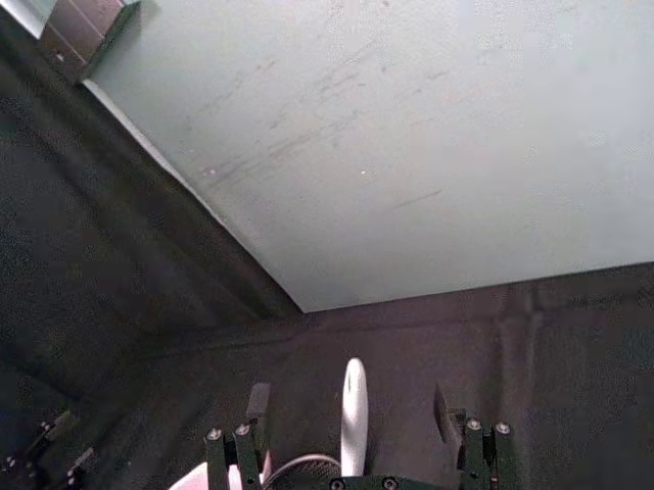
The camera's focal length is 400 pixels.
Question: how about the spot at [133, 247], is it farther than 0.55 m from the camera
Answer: Yes.

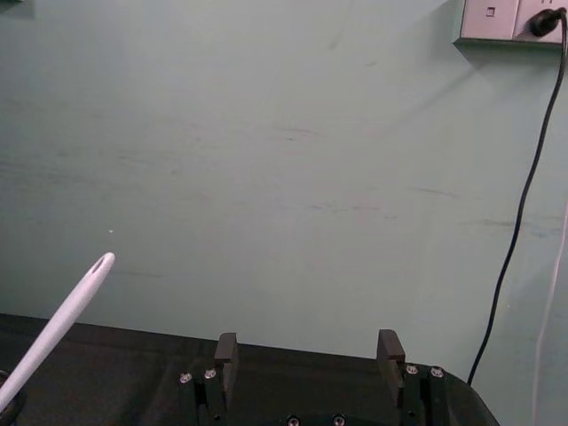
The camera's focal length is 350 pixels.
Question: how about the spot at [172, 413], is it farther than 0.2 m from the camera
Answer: Yes.

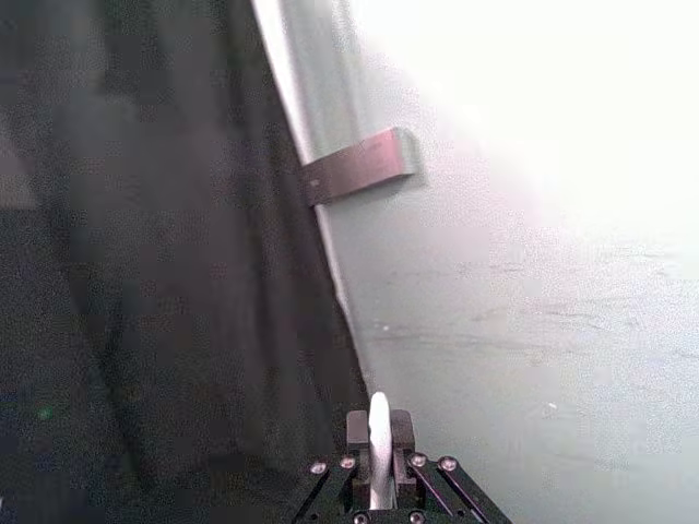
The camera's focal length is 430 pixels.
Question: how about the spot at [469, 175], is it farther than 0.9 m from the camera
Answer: No.

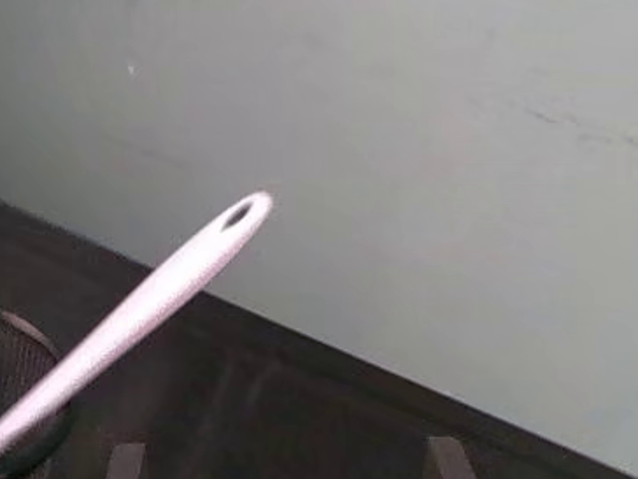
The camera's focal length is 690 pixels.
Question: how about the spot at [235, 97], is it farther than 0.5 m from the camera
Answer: Yes.

